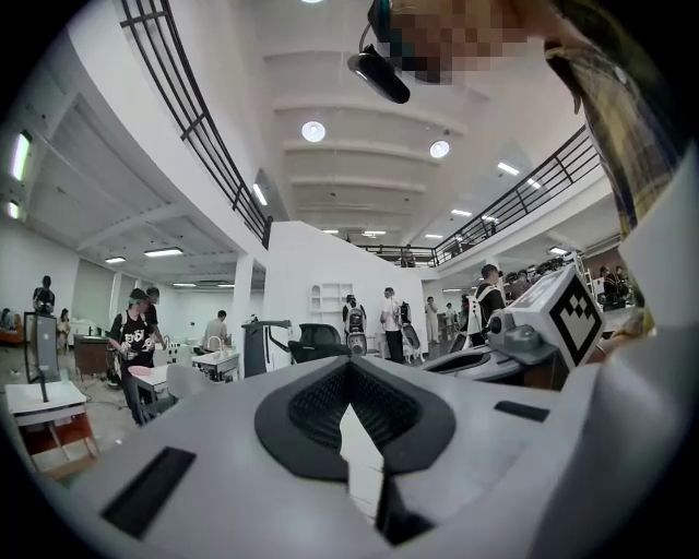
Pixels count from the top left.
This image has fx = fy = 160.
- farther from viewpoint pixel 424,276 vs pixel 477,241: pixel 424,276
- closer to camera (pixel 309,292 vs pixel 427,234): pixel 309,292
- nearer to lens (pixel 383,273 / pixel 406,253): pixel 383,273
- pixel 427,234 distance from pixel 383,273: 5.3 metres
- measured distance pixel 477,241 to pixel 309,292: 5.3 metres
